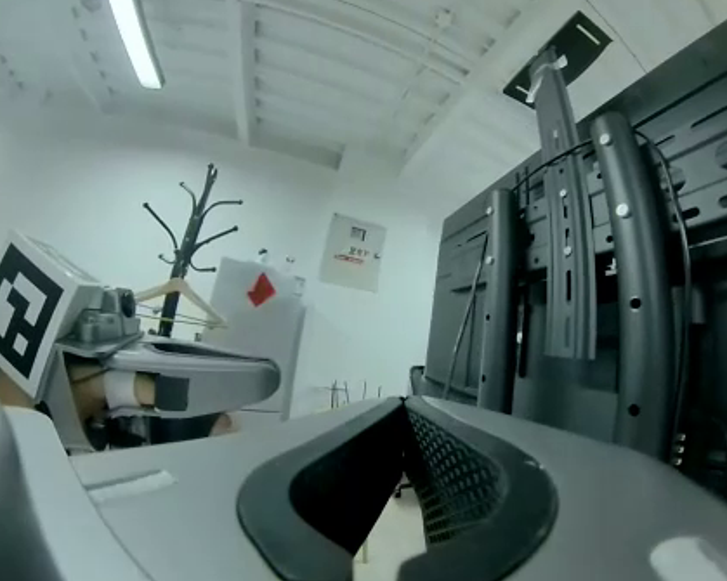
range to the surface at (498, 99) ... 1.39 metres
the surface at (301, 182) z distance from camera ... 2.23 metres
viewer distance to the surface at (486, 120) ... 1.62 metres
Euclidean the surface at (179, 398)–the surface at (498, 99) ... 2.14 metres
